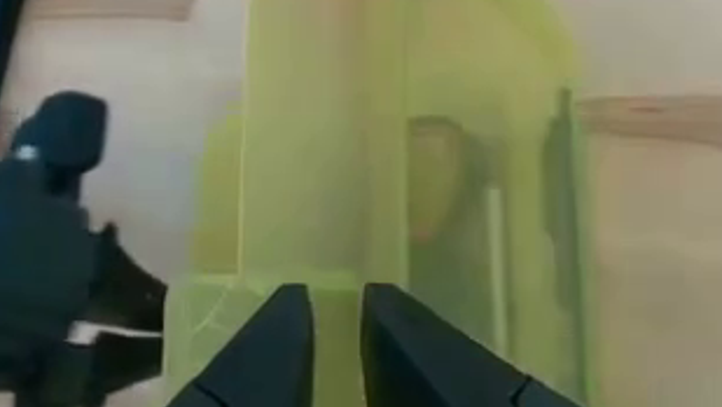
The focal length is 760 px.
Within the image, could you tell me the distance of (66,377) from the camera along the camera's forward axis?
0.27m

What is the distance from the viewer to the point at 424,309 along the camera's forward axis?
0.320ft

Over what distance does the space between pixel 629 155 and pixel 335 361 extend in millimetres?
180

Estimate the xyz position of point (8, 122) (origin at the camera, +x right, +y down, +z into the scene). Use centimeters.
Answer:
(-25.9, -5.9, 53.4)

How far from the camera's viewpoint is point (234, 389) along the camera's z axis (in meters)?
0.07

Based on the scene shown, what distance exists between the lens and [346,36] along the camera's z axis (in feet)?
0.40

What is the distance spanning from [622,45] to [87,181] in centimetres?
32.2

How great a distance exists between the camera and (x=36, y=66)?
52.3cm

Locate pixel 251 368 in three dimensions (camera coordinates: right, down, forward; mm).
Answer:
(-11, 17, 78)

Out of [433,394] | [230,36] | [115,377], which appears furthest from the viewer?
[230,36]

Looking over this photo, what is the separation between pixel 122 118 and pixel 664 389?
32.9cm

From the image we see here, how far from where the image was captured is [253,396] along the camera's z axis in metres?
0.07

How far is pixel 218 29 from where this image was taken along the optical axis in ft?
1.33

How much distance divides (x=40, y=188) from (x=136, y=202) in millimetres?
183

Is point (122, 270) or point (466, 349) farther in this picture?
point (122, 270)

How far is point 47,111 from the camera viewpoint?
0.30 m

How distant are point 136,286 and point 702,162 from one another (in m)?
0.21

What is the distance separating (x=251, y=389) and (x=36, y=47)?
20.62 inches

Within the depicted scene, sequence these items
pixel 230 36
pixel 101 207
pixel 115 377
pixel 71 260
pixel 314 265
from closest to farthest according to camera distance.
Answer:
pixel 314 265
pixel 71 260
pixel 115 377
pixel 230 36
pixel 101 207

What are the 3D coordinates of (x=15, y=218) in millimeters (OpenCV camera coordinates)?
(-112, 5, 236)

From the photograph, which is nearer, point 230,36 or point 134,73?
point 230,36

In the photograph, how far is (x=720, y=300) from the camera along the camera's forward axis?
0.24 m

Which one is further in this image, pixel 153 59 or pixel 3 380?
pixel 153 59
